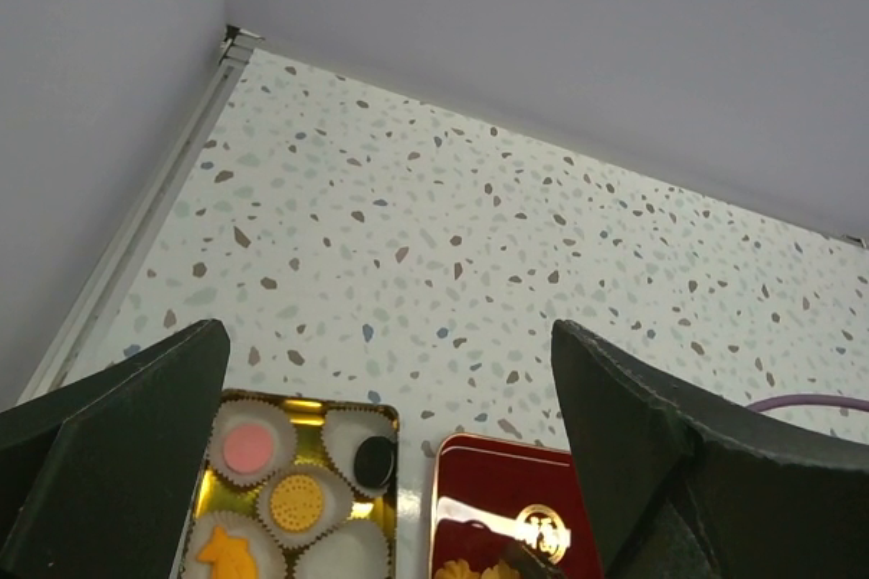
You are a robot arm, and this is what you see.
would the gripper's fingertips end up short of the yellow cookie located at (298, 503) after going 5 cm forward?
(A) Yes
(B) No
-> (A) Yes
Say the robot moves its gripper 5 cm forward in the direction it's pointing. Would the fingertips end up short of where they'd be level with the pink cookie located at (246, 445)?
(A) Yes
(B) No
-> (A) Yes
To keep away from the yellow cookie located at (298, 503), should the gripper head left or head right?
(A) right
(B) left
-> (A) right
Does the pink cookie located at (246, 445) lie to the right of the claw here?
(A) No
(B) Yes
-> (A) No
